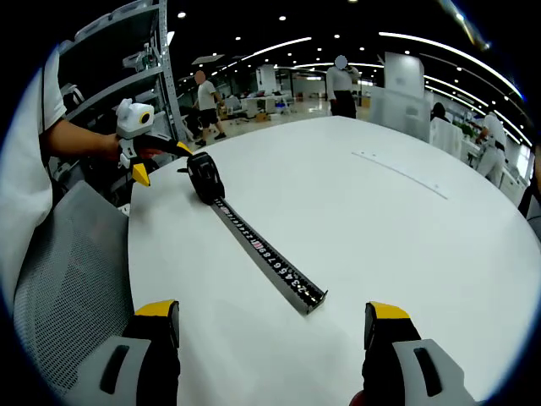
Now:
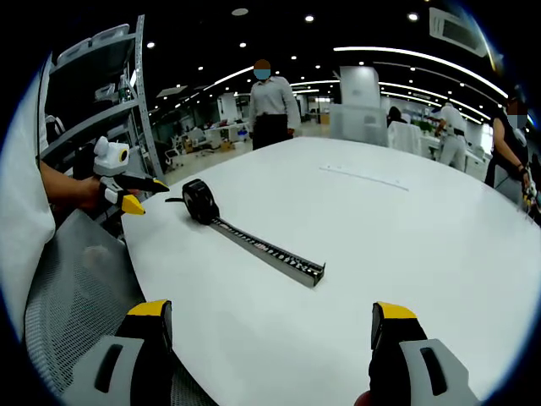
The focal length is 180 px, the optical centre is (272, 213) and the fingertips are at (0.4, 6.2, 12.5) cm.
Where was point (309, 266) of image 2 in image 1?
[308, 287]
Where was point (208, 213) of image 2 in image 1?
[211, 192]
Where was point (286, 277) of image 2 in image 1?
[278, 292]
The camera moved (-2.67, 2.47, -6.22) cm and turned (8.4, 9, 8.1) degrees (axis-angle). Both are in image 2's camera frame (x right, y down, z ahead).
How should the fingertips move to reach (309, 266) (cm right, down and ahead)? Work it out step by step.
Same point in image 1: (308, 287)
Lens distortion: small
Without the rotation = (308, 287) rotated by (-8.4, -9, -8.1) degrees = (293, 313)
Parallax in y = 313 - 266 = 47 px
Pixels from centre = 313 - 213 = 100 px
Depth = (focal length * move down - pixels from centre * move ahead) / parallax = (180 * 2.47 - 100 * (-6.22)) / 47 = (444.6 - (-622)) / 47 = 1066.6 / 47 = 22.7 cm
Right of the camera ~ 4.9 cm
Down from the camera ~ 6.9 cm
Offset = (right, down, depth) - fingertips = (4.9, 6.9, 22.7) - (0.4, 6.2, 12.5) = (4.5, 0.7, 10.2) cm
Between the fingers? no
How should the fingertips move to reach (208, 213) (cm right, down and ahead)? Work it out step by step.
Same point in image 1: (211, 192)
Lens distortion: small
Without the rotation = (211, 192) rotated by (-8.4, -9, -8.1) degrees = (177, 229)
Parallax in x = 177 - 208 = -31 px
Pixels from centre = 177 - 272 = -95 px
Depth = (focal length * move right - pixels from centre * move ahead) / parallax = (180 * (-2.67) - (-95) * (-6.22)) / (-31) = (-480.6 - 590.9) / (-31) = -1071.5 / (-31) = 34.6 cm
Right of the camera ~ -12.9 cm
Down from the camera ~ 0.0 cm
Offset = (right, down, depth) - fingertips = (-12.9, 0.0, 34.6) - (0.4, 6.2, 12.5) = (-13.3, -6.2, 22.1) cm
Between the fingers? no
